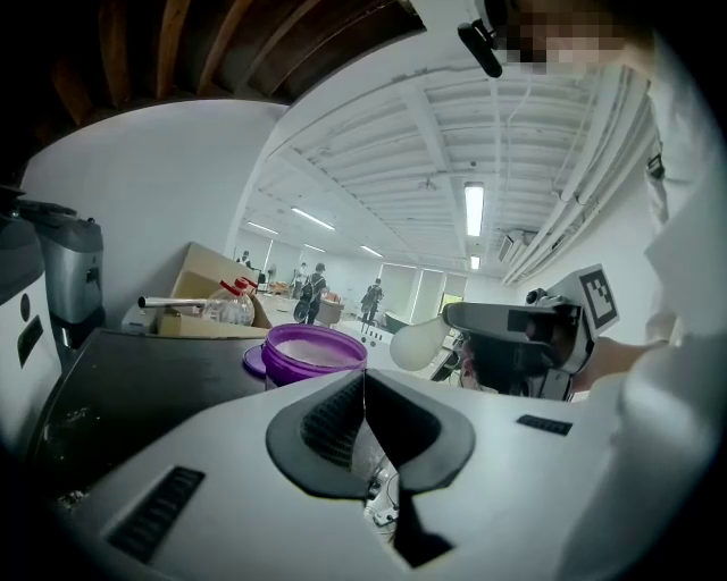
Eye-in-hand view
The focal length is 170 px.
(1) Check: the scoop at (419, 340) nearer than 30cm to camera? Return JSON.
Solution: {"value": true}
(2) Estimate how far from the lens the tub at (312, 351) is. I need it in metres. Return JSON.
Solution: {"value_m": 0.319}
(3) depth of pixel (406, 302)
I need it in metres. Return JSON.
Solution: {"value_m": 4.411}
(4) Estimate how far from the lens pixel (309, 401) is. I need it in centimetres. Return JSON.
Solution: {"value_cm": 6.9}
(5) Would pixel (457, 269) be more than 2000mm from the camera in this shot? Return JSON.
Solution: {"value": true}
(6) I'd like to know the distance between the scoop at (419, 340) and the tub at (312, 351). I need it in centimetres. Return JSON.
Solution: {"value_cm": 22.8}
